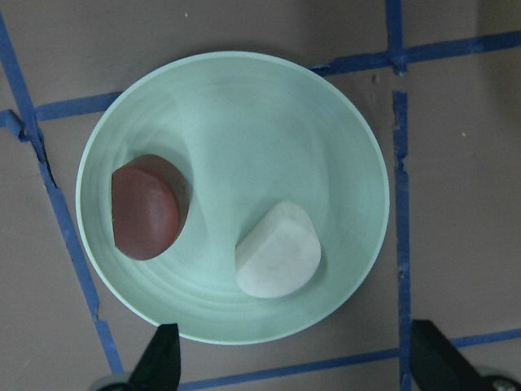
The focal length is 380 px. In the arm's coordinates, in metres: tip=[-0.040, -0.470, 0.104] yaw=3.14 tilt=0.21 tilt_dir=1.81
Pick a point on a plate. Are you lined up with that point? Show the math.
Plate: pixel (259, 133)
Spot straight below the gripper: (276, 250)
Offset right in the image ≈ -0.007 m
Offset up in the image ≈ 0.066 m
Image right, in the arm's axes = (cos(yaw), sin(yaw)) = (cos(3.14), sin(3.14)) = (-1.000, 0.002)
Image up, in the arm's axes = (-sin(yaw), cos(yaw)) = (-0.002, -1.000)
Move = offset right × image right + offset up × image up = -0.007 × (-1.000, 0.002) + 0.066 × (-0.002, -1.000) = (0.007, -0.066) m
Target = tip + move = (-0.040, -0.470) + (0.007, -0.066) = (-0.033, -0.536) m
Length of the move = √(0.007² + (-0.066)²) = 0.066 m
Lined up (within 0.02 m)? 0.066 ≥ 0.02, so no
